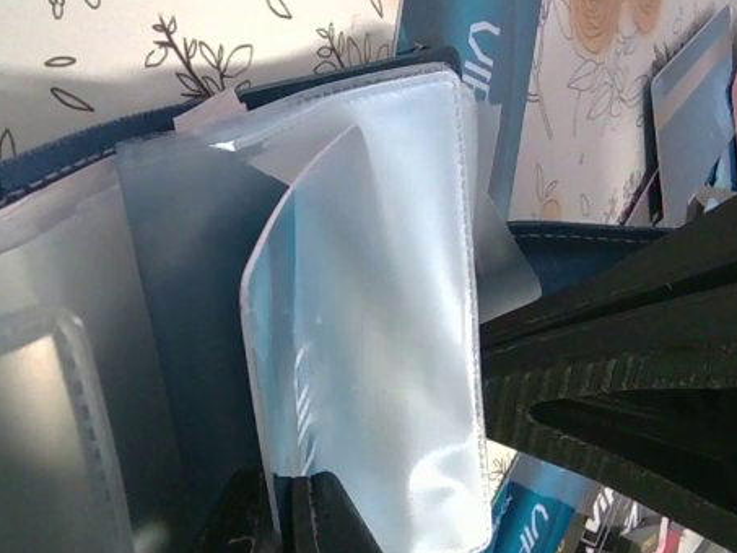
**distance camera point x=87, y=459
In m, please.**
0.077 m

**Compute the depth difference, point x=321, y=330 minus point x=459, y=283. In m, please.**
-0.021 m

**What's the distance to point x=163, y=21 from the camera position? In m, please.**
0.086 m

